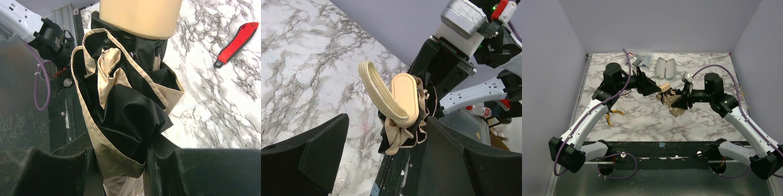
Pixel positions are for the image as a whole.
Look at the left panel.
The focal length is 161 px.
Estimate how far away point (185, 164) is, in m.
0.032
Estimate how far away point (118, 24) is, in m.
0.090
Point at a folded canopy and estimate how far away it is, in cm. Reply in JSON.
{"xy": [118, 122], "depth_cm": 8.3}
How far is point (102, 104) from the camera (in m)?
0.092
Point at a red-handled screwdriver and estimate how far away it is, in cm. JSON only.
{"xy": [238, 43], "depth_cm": 41.0}
